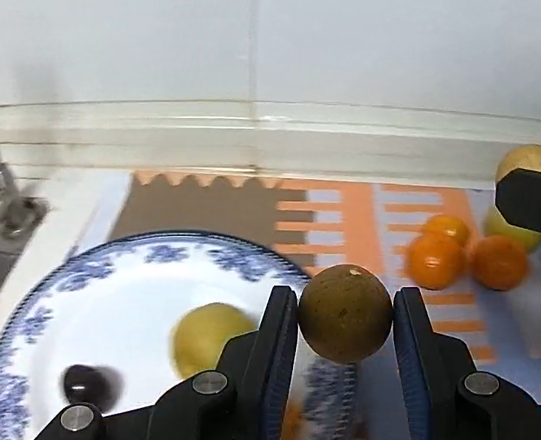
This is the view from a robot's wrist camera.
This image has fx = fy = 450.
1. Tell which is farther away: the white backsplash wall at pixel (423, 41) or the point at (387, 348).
the white backsplash wall at pixel (423, 41)
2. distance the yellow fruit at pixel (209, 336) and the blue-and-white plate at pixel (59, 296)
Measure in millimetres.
approx. 128 millimeters
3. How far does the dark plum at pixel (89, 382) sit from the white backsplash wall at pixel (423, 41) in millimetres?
approx. 348 millimeters
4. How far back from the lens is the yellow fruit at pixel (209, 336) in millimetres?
approx. 214 millimeters
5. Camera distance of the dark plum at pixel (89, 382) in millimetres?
approx. 212 millimeters
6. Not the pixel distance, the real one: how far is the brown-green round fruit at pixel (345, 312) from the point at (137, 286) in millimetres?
approx. 213 millimeters
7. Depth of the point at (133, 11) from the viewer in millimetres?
approx. 340 millimeters
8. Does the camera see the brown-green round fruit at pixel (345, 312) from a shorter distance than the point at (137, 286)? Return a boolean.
true
